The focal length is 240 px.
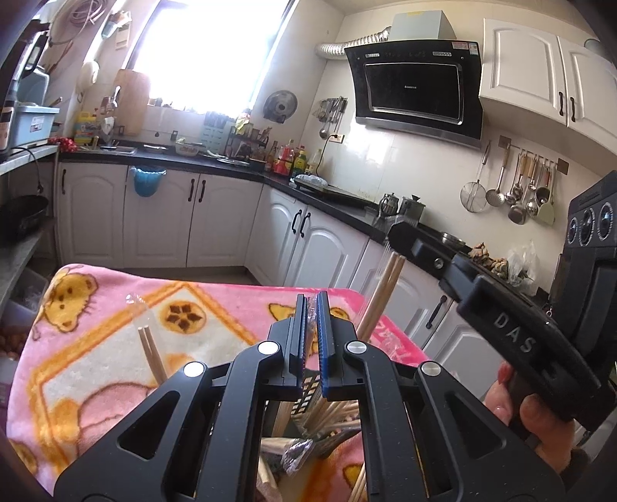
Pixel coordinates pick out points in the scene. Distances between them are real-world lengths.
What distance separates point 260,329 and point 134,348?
0.237 meters

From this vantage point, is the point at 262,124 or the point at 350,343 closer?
the point at 350,343

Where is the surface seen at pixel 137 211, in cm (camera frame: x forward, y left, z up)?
(100.3, 88.9, 18.0)

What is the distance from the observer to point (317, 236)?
43.07 inches

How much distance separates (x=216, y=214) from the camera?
1.322 metres

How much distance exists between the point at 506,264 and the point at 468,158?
0.608 meters

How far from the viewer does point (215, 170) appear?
1.197 metres

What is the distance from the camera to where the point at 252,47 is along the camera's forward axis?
4.741 feet

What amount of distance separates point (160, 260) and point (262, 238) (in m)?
0.651

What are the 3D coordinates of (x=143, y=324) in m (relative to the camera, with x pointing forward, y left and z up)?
(0.320, 0.281, -0.135)

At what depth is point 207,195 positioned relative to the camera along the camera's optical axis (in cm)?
123.1

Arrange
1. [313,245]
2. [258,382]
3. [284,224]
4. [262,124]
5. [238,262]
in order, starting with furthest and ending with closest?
[262,124]
[238,262]
[284,224]
[313,245]
[258,382]

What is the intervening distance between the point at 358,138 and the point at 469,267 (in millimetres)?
1716

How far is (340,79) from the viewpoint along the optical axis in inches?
66.45

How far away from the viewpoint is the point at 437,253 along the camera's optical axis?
0.112m

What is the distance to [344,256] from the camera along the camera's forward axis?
0.970 meters

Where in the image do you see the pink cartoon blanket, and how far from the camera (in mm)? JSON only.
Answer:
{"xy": [115, 331], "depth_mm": 273}

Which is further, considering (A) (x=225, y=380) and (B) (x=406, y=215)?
(B) (x=406, y=215)
